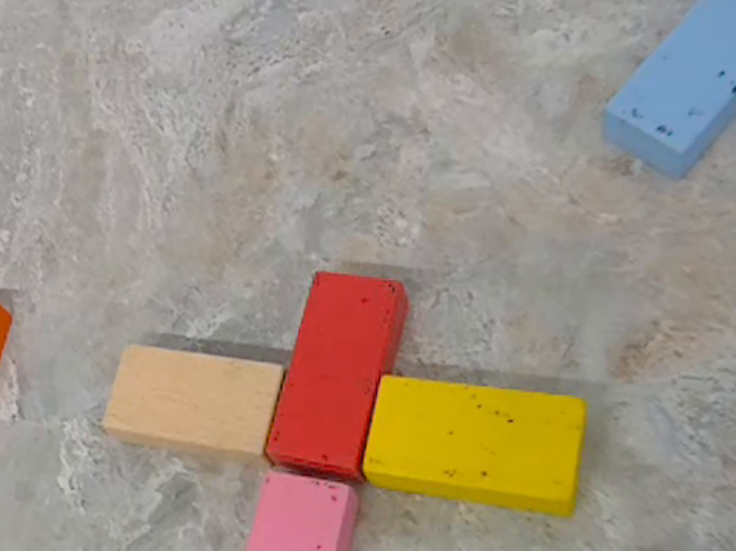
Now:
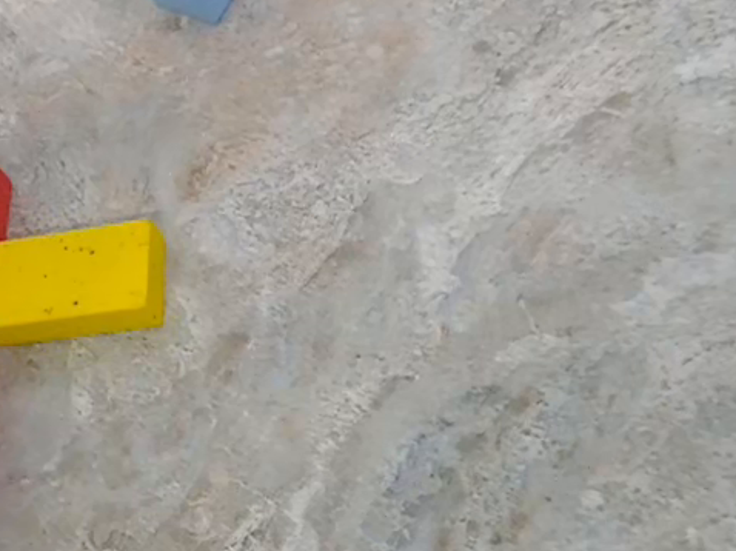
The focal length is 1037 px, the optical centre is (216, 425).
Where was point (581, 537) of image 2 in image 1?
out of view
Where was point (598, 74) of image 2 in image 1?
out of view
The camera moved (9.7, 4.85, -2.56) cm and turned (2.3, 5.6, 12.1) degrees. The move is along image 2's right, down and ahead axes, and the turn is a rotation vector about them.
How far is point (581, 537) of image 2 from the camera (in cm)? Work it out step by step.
In image 1: out of view, so can't triangulate
Depth ≈ 27.9 cm
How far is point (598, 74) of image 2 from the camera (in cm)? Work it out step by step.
In image 1: out of view, so can't triangulate
Depth ≈ 31.9 cm
